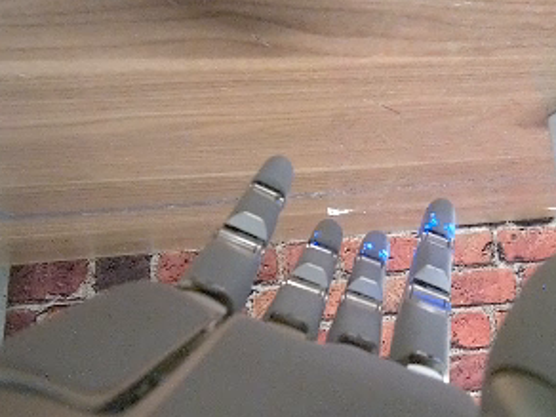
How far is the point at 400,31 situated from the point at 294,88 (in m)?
0.079

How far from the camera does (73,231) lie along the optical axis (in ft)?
1.965

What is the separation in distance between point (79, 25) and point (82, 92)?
0.202 ft

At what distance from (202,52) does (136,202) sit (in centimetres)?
27.9

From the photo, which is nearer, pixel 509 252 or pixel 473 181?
pixel 473 181

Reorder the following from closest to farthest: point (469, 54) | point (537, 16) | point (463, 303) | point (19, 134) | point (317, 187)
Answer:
point (537, 16) → point (469, 54) → point (19, 134) → point (317, 187) → point (463, 303)

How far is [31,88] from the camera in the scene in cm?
28.5

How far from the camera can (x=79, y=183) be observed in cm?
43.4

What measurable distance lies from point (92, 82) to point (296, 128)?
12.8 centimetres

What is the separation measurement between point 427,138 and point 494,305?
478mm

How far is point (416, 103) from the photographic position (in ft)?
0.972

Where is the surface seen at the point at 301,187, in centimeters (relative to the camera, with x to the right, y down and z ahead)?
(3.0, -2.1, 47.0)

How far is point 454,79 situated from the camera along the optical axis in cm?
26.4

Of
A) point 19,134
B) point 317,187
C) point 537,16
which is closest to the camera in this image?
point 537,16

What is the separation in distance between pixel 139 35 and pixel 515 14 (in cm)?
18.9

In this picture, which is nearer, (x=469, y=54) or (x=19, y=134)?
(x=469, y=54)

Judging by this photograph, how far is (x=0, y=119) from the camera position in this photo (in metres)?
0.320

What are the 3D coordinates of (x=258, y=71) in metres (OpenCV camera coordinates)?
(-0.008, -0.072, 0.262)

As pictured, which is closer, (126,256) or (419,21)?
(419,21)

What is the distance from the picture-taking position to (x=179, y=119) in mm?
320

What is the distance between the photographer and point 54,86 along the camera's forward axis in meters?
0.282

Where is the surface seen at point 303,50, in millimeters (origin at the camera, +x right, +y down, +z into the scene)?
(17, -80, 243)

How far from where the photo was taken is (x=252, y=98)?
0.291m
